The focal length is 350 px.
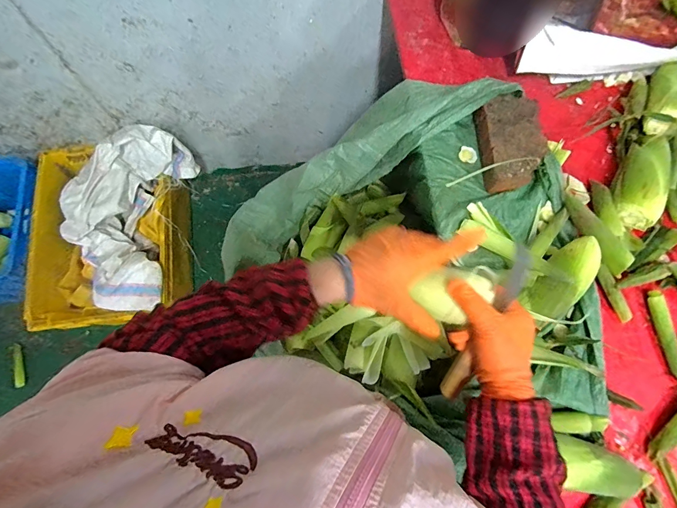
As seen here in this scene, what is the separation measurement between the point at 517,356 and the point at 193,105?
3.708ft

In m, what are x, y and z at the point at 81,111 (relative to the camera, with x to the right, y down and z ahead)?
(-0.797, -0.443, 1.072)

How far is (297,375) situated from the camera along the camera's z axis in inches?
12.86

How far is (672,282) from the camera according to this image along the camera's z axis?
0.629 m

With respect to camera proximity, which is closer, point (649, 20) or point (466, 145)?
point (466, 145)

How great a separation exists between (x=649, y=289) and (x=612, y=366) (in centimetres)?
15.9

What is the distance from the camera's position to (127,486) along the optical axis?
198 millimetres

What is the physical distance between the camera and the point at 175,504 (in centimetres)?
19.4

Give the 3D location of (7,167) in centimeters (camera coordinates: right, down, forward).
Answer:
(-126.8, -33.1, 132.5)

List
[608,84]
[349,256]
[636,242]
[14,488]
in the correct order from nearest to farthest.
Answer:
[14,488], [349,256], [636,242], [608,84]

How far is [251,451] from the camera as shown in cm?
23.2

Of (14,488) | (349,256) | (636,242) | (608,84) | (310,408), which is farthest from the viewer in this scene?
(608,84)

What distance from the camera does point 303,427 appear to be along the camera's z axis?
26.7cm

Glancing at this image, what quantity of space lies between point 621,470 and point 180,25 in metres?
1.215

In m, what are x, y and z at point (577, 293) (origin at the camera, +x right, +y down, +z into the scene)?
(0.388, 0.064, 0.562)

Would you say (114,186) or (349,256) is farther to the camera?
(114,186)

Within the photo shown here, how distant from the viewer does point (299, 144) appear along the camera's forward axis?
52.71 inches

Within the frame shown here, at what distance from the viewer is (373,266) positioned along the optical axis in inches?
14.74

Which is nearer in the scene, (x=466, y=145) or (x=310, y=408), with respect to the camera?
(x=310, y=408)

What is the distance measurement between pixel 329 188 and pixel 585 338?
58.0 cm

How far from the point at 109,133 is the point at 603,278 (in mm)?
1407

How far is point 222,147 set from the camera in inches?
51.57

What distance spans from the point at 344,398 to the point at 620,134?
777mm
